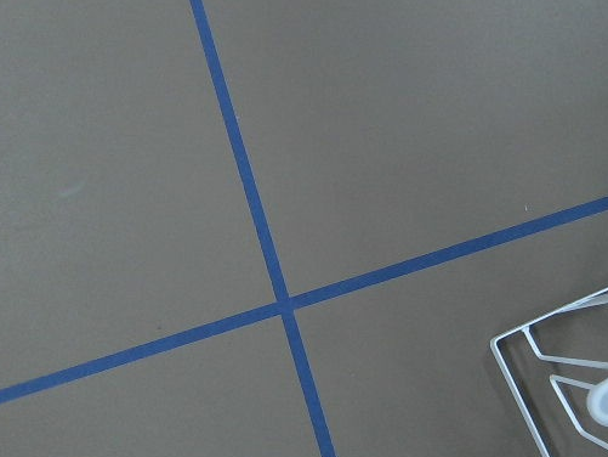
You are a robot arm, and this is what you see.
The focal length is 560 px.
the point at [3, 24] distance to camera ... 51.3 cm
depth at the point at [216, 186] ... 46.2 cm
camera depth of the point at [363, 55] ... 47.3 cm
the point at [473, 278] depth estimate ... 42.6 cm
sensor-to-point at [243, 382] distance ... 42.8 cm
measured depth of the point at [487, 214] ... 43.5 cm
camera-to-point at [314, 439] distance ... 41.4 cm
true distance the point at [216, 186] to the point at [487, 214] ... 21.7 cm
